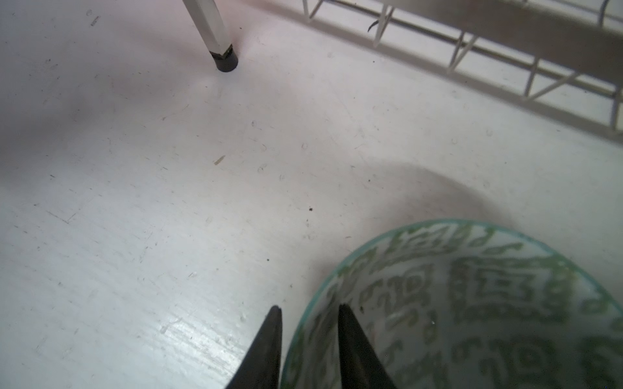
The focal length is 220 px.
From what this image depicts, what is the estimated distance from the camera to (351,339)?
2.87 inches

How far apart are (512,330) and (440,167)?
8.4cm

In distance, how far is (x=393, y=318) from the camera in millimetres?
115

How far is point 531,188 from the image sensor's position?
13.3 cm

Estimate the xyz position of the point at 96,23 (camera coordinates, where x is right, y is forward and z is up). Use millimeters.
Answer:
(-170, 173, 125)

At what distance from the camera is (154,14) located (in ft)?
0.567

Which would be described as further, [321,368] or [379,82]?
[379,82]

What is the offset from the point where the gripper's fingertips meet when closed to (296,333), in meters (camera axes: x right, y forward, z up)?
(-0.003, -0.024, 0.008)

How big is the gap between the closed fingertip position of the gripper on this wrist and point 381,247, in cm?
4.4

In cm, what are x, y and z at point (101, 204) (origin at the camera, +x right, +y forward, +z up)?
(-13.3, 13.9, -0.8)

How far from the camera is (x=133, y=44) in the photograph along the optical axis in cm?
16.7

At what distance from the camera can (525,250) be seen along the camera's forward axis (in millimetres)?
77

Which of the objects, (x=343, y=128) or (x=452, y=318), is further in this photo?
(x=343, y=128)

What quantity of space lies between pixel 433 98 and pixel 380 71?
4.0cm

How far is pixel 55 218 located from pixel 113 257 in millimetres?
48

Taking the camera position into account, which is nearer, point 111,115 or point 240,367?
point 240,367

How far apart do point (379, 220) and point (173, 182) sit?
133 millimetres

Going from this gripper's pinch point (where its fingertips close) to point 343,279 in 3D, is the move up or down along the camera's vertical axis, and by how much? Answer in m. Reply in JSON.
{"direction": "up", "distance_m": 0.021}

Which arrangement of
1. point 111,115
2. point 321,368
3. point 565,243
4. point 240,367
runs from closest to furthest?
point 240,367
point 321,368
point 565,243
point 111,115

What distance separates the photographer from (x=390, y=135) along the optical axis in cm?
14.3

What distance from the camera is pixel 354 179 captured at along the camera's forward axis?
5.43 inches

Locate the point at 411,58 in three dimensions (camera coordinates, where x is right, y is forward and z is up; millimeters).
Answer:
(72, 155, 89)

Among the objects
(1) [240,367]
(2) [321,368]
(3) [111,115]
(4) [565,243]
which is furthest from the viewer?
(3) [111,115]

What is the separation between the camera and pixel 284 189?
5.43 inches

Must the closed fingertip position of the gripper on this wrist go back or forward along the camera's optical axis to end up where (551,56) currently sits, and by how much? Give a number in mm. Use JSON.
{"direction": "back", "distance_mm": 28}

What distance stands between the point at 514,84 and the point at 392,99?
8.4 centimetres

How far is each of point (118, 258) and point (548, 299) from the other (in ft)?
0.699
